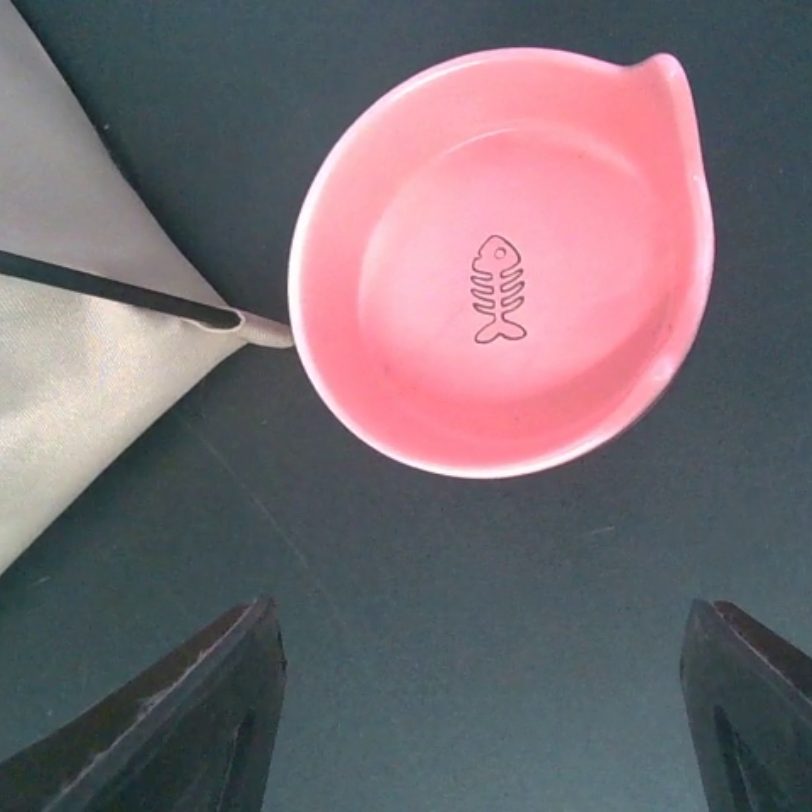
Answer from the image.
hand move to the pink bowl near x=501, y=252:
1 centimeter to the right, 2 centimeters up, 15 centimeters forward.
